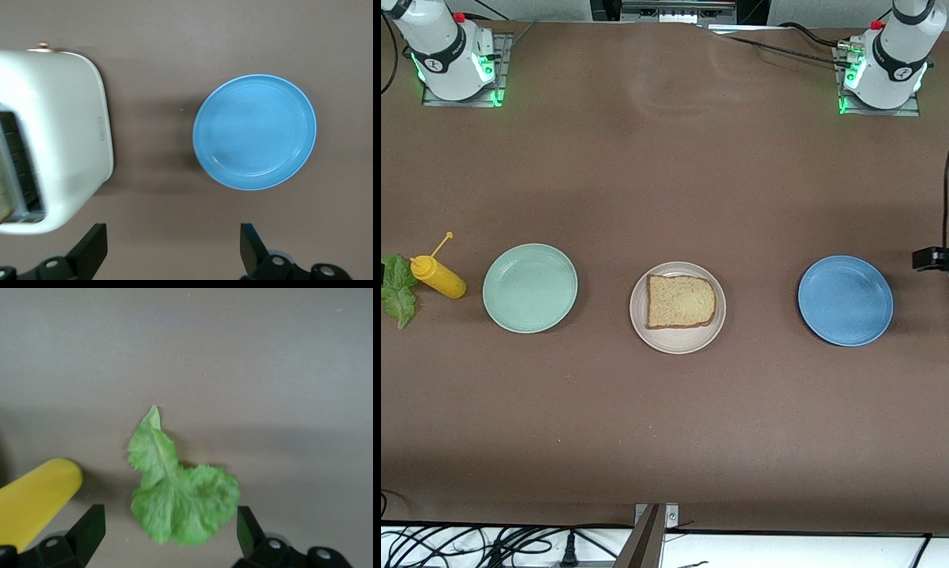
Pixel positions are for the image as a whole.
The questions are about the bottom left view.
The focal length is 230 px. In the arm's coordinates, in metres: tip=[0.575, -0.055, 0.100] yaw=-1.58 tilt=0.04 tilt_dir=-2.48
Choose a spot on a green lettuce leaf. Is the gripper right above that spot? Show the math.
Green lettuce leaf: at (175, 498)
Where the gripper would land: (175, 471)
Error right in the image ≈ -0.001 m
Error up in the image ≈ -0.033 m
Image right, in the arm's axes = (cos(yaw), sin(yaw)) = (cos(-1.58), sin(-1.58)) = (-0.009, -1.000)
Image up, in the arm's axes = (-sin(yaw), cos(yaw)) = (1.000, -0.009)
Move = error right × image right + error up × image up = -0.001 × (-0.009, -1.000) + (-0.033) × (1.000, -0.009) = (-0.033, 0.001) m
New position = tip + move = (0.575, -0.055) + (-0.033, 0.001) = (0.542, -0.054) m
Length of the move = √((-0.033)² + 0.001²) = 0.033 m
Lined up (within 0.02 m)? 0.033 ≥ 0.02, so no
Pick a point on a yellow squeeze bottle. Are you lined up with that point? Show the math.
Yellow squeeze bottle: at (35, 501)
Where the gripper would land: (175, 471)
Error right in the image ≈ -0.110 m
Error up in the image ≈ 0.001 m
Image right, in the arm's axes = (cos(yaw), sin(yaw)) = (cos(-1.58), sin(-1.58)) = (-0.009, -1.000)
Image up, in the arm's axes = (-sin(yaw), cos(yaw)) = (1.000, -0.009)
Move = error right × image right + error up × image up = -0.110 × (-0.009, -1.000) + 0.001 × (1.000, -0.009) = (0.002, 0.110) m
New position = tip + move = (0.575, -0.055) + (0.002, 0.110) = (0.577, 0.055) m
Length of the move = √(0.002² + 0.110²) = 0.110 m
Lined up (within 0.02 m)? 0.110 ≥ 0.02, so no
